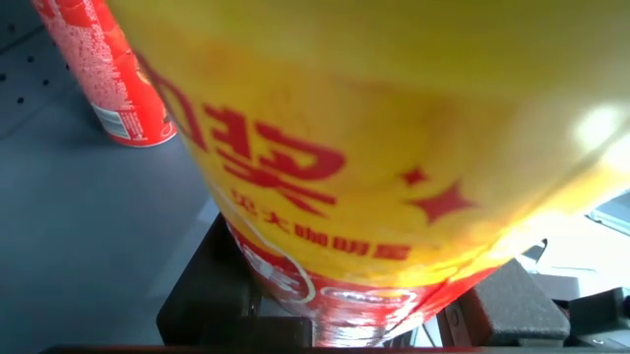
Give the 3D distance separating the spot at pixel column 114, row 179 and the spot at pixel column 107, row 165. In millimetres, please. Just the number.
14
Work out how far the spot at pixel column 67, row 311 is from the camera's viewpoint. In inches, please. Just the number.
8.0
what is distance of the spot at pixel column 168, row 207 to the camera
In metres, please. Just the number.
0.249
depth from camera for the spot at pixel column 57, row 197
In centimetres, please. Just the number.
22.9
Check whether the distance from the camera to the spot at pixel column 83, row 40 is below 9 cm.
Nope.
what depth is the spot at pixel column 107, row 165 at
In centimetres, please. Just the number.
25.2
